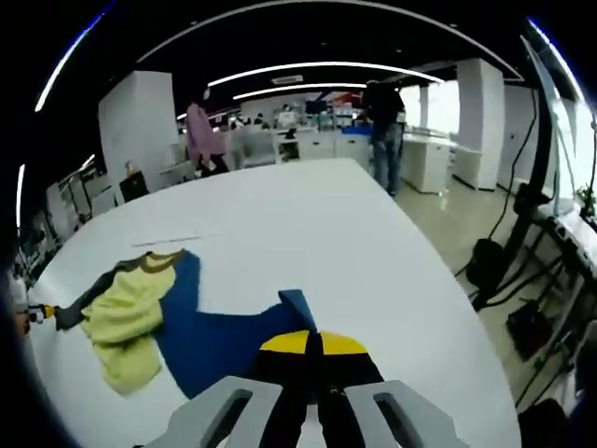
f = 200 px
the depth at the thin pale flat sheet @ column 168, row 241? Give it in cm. 39.2cm
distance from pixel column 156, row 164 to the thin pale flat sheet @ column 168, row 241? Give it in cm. 281.1cm
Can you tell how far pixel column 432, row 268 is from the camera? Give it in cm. 25.6cm
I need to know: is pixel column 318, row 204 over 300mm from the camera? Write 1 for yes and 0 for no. 1
